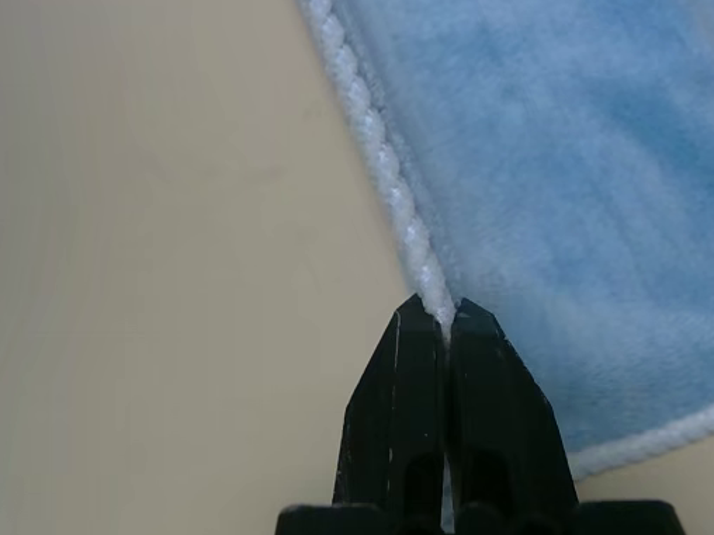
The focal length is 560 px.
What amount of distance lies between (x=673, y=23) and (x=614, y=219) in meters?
0.07

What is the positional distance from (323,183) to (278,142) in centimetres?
2.1

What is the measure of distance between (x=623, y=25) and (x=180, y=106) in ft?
0.49

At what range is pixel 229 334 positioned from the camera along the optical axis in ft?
0.55

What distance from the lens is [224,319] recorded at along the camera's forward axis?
16.9cm

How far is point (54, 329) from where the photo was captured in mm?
166

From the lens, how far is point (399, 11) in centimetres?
17.6

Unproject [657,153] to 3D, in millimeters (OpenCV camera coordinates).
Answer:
(94, -36, 168)

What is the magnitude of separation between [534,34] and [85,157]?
15.0cm

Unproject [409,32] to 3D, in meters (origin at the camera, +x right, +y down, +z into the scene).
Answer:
(0.017, -0.074, 0.174)

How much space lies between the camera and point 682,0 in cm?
18.3

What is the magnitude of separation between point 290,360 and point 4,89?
12.9 cm

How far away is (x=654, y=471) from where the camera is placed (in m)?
0.15

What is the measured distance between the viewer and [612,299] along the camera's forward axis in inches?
6.25

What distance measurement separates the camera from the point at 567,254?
161 millimetres

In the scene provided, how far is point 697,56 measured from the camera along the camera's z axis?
0.579 ft

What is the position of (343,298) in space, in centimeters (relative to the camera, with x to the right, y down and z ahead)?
(-0.4, 1.0, 17.3)

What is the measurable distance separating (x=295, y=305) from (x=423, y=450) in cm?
9.7
